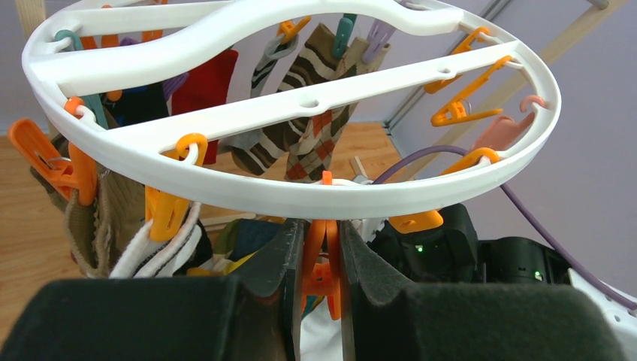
To be level with the orange clip at x=454, y=108, the gripper must still advance 116 mm.
Relative to the jaws, the side-to-side position of the orange clip at x=454, y=108 is 95 mm right.
